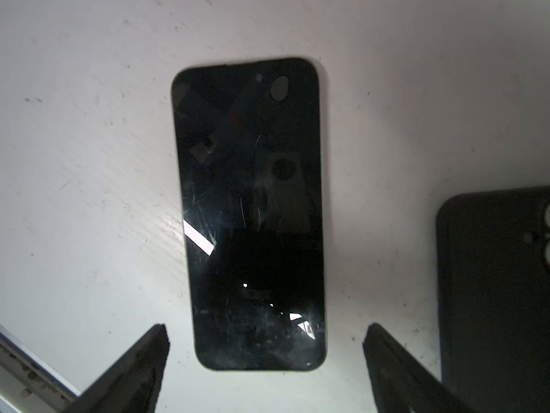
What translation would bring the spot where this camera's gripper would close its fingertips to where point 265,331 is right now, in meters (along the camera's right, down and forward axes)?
(-0.001, 0.016, 0.034)

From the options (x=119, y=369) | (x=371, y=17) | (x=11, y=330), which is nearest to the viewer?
(x=119, y=369)

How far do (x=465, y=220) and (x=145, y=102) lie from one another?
6.71 inches

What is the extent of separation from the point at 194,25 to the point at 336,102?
0.260 feet

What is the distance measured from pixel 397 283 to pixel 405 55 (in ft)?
0.35

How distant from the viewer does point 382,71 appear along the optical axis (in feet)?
0.37

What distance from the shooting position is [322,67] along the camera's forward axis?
0.374 feet

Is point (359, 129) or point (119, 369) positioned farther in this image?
point (359, 129)

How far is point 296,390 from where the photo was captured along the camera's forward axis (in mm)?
134

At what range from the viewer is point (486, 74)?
11.3 cm

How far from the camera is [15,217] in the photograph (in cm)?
12.6

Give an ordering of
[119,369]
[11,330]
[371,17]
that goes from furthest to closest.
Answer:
1. [11,330]
2. [371,17]
3. [119,369]

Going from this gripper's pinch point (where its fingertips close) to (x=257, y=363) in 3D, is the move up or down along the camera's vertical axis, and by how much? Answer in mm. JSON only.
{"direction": "down", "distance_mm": 34}

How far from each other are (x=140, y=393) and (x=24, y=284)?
0.380 feet

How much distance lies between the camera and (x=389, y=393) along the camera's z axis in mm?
81

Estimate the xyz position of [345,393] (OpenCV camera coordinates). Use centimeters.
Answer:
(3.9, 9.8, 13.3)

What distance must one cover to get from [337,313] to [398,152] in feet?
0.28

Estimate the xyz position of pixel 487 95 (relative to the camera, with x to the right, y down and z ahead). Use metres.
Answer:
(0.101, -0.050, 0.114)

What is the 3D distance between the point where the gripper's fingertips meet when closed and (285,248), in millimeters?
41

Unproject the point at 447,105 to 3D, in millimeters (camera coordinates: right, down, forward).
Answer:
(83, -46, 115)

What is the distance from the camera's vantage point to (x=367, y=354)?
9.6cm

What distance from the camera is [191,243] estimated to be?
0.12 metres

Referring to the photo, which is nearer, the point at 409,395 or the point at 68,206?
the point at 409,395

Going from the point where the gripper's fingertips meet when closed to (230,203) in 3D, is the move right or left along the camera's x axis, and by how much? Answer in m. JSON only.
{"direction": "left", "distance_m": 0.019}

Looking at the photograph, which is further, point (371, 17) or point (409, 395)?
point (371, 17)

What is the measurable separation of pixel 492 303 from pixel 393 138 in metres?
0.09

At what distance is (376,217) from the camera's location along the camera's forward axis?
0.12 metres
